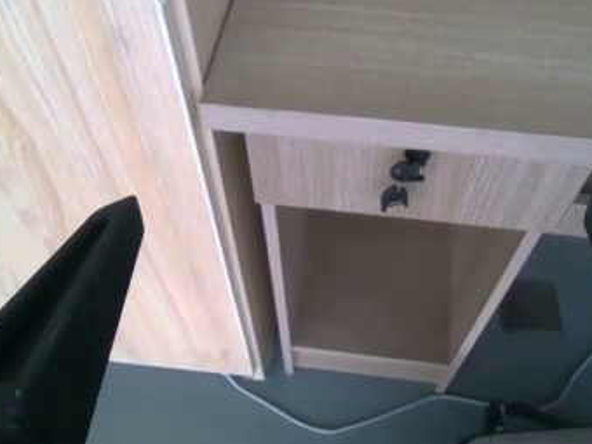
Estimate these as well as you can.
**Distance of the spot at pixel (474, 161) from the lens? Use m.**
0.482 meters.

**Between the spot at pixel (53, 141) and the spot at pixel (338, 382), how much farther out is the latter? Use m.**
0.572 meters.

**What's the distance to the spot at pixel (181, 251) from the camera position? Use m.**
0.646 meters.

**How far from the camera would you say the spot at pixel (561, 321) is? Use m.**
1.126 meters.

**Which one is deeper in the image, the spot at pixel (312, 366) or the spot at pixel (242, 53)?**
The spot at pixel (312, 366).

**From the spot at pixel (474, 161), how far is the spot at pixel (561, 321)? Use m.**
0.786 meters.

